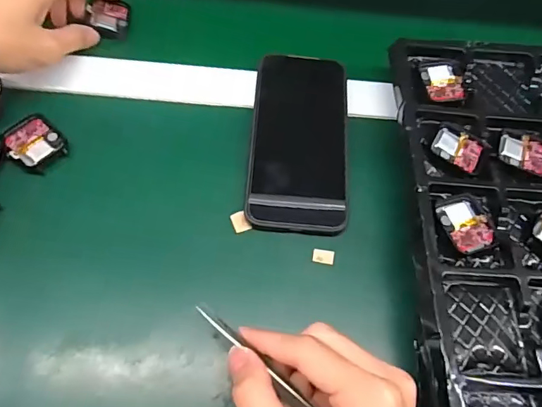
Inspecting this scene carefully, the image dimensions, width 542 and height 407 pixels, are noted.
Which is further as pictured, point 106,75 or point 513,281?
point 106,75

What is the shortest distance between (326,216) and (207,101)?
149 millimetres

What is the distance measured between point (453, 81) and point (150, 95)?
257 millimetres

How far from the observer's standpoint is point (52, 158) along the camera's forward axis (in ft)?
1.179

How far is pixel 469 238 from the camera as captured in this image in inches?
12.60

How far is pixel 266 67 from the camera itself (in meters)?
0.400

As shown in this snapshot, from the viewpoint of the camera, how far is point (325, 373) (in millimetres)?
249

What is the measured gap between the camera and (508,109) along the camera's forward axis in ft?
1.261

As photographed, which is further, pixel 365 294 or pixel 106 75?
pixel 106 75

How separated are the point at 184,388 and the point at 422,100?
274 millimetres

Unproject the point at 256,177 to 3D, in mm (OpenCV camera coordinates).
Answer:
(-11, -22, 358)

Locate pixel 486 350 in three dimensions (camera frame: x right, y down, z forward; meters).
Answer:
(0.134, 0.089, 0.294)

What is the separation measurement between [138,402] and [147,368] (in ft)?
0.066

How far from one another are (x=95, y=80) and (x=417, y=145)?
0.267 m

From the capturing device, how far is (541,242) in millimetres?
320

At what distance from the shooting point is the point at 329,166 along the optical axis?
0.367m

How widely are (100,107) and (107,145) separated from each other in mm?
33

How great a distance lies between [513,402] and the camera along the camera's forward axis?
0.286 meters

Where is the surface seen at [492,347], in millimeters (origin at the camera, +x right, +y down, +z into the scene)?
(139, 87, 295)

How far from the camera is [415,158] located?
13.08 inches
